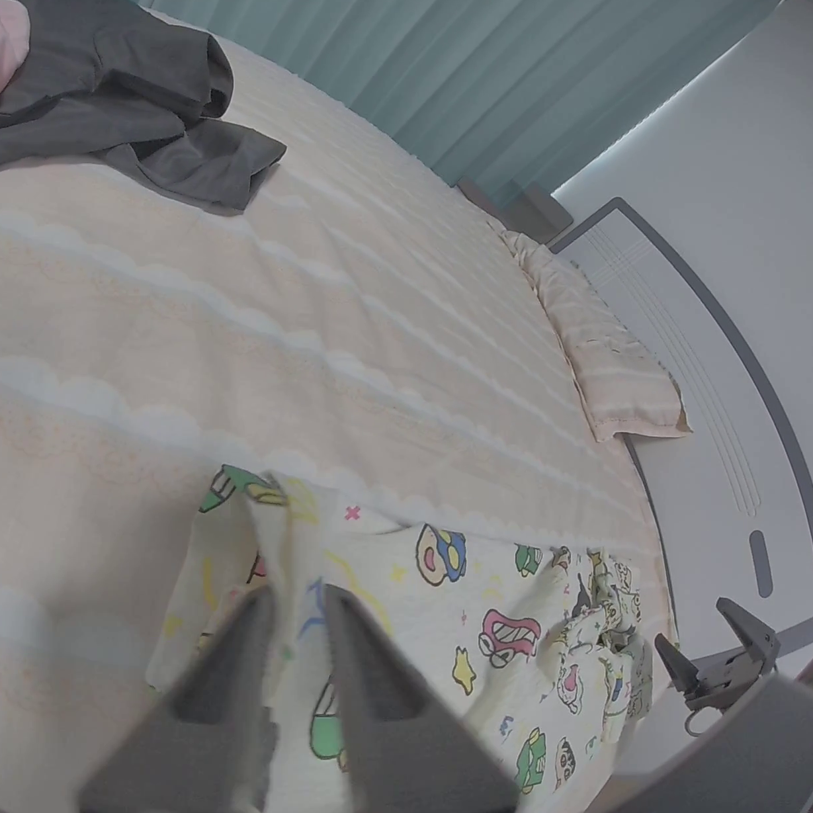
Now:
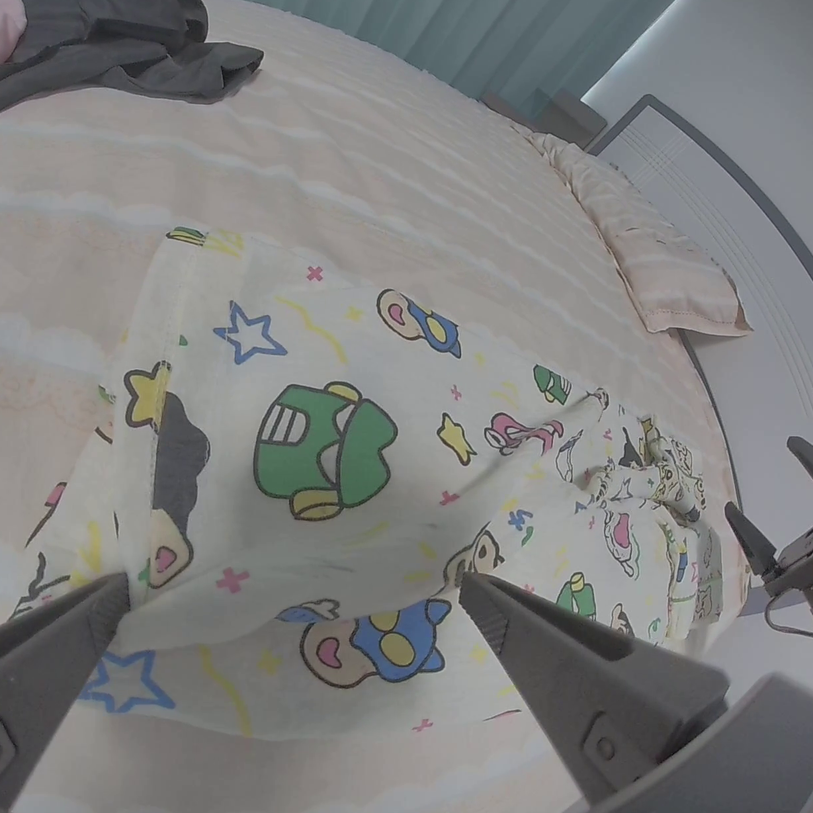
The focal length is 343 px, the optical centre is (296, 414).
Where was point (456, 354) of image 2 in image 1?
[463, 573]
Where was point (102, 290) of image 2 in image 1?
[131, 553]
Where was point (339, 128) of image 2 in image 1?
[356, 259]
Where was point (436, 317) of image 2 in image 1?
[453, 540]
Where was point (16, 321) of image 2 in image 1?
[29, 599]
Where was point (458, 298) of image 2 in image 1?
[460, 487]
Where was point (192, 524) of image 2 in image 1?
[268, 797]
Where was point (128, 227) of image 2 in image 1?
[149, 447]
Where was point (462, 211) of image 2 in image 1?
[461, 362]
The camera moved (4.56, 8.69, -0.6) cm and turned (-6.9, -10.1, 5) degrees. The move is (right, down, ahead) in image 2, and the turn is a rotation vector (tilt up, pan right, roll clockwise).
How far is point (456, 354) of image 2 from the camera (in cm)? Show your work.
Same point in image 1: (463, 573)
Lens distortion: too large to triangulate
Depth ≈ 16.2 cm
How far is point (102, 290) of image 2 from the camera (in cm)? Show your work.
Same point in image 1: (131, 553)
Lens distortion: too large to triangulate
Depth ≈ 12.2 cm
